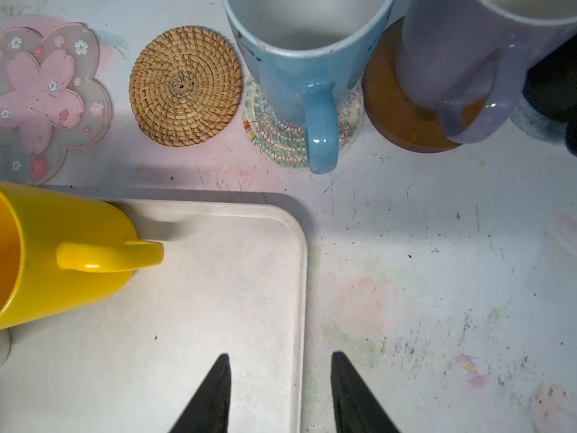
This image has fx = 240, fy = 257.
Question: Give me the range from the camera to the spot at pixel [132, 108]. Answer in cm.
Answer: around 23.1 cm

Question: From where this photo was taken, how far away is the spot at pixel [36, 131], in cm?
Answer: around 23.4 cm

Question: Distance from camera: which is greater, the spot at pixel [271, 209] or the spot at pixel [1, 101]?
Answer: the spot at pixel [1, 101]

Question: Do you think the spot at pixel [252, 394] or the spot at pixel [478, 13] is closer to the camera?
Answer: the spot at pixel [478, 13]

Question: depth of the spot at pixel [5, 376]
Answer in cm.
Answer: around 21.0 cm

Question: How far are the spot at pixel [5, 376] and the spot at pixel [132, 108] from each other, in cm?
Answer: around 26.5 cm

